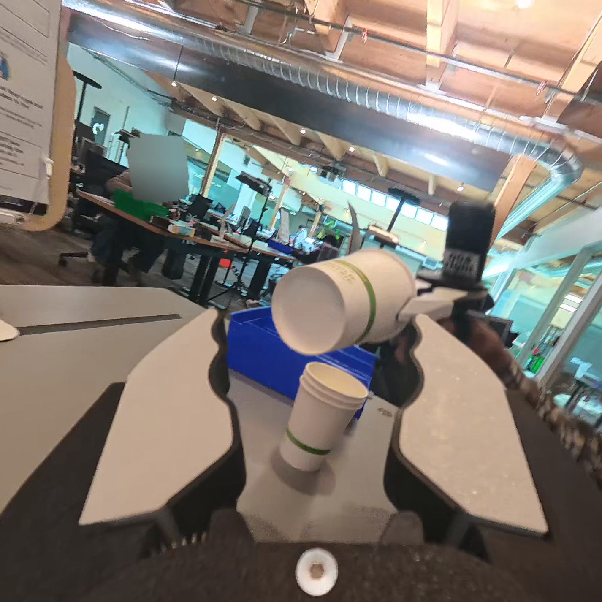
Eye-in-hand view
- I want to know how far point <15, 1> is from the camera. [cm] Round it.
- Somewhere near 44 centimetres.
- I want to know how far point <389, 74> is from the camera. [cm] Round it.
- Somewhere near 421 centimetres.
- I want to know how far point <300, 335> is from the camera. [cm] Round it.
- Somewhere near 24 centimetres.
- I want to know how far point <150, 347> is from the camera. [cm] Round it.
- Somewhere near 61 centimetres.
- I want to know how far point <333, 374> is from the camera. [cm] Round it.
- Somewhere near 46 centimetres.
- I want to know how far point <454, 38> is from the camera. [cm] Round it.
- Somewhere near 355 centimetres.
